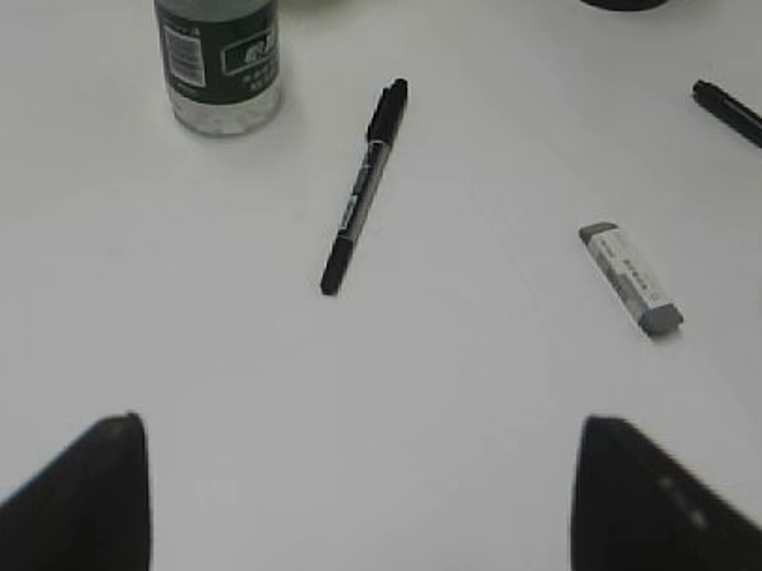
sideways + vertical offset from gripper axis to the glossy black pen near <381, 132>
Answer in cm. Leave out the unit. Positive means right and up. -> [1.7, -4.6]
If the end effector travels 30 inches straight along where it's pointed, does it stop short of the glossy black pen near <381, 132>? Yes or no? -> no
